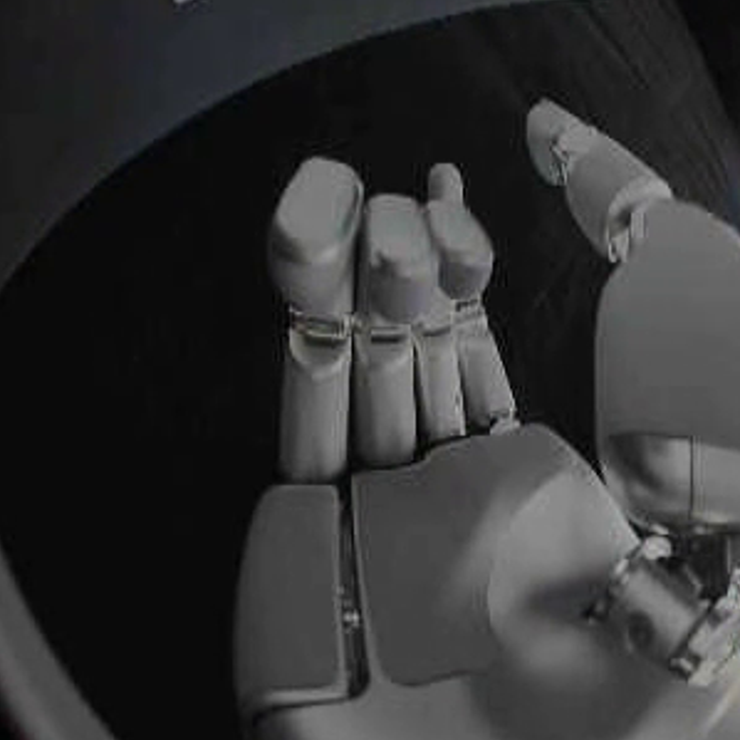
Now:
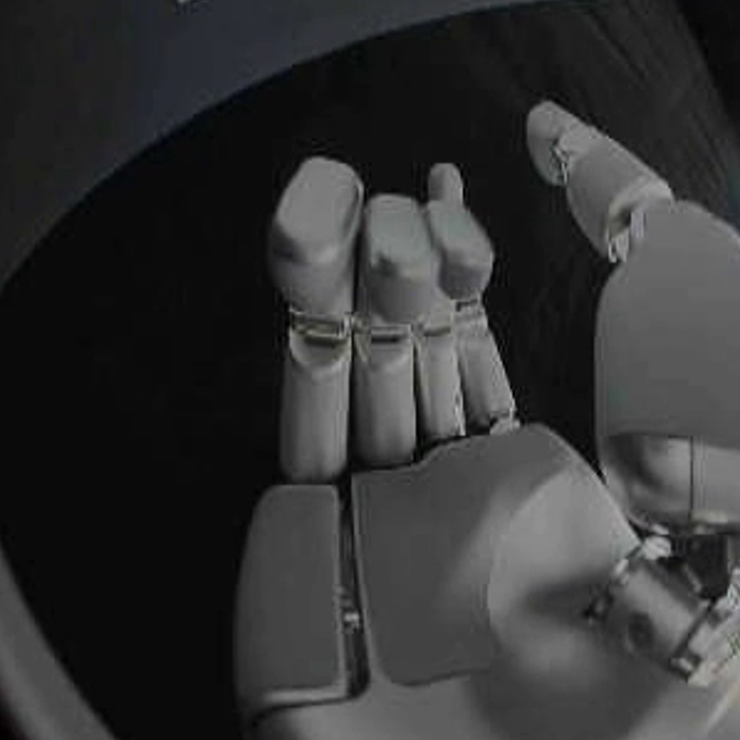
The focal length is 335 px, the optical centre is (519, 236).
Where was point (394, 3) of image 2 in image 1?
[393, 3]
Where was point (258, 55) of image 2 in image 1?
[258, 55]
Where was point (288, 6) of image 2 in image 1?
[287, 6]
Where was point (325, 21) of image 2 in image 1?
[324, 21]
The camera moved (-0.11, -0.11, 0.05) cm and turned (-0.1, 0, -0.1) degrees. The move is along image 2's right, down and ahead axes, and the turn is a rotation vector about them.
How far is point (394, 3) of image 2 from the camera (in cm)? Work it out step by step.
Same point in image 1: (393, 3)
Lens distortion: too large to triangulate
Estimated depth ≈ 28.0 cm
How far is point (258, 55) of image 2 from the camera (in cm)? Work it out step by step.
Same point in image 1: (258, 55)
Lens distortion: too large to triangulate
Estimated depth ≈ 19.6 cm
